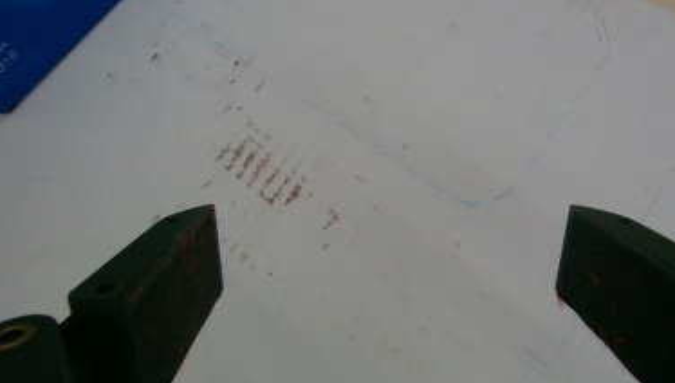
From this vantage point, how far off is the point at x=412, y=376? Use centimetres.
Roughly 21.9cm from the viewpoint.
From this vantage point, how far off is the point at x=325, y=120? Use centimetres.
Roughly 28.0cm from the viewpoint.
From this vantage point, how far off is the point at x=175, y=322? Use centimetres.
Roughly 7.5cm from the viewpoint.
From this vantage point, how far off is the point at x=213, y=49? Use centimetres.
Roughly 31.5cm from the viewpoint.
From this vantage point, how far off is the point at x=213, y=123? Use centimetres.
Roughly 29.3cm from the viewpoint.
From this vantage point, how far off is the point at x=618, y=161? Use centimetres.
Roughly 24.0cm from the viewpoint.
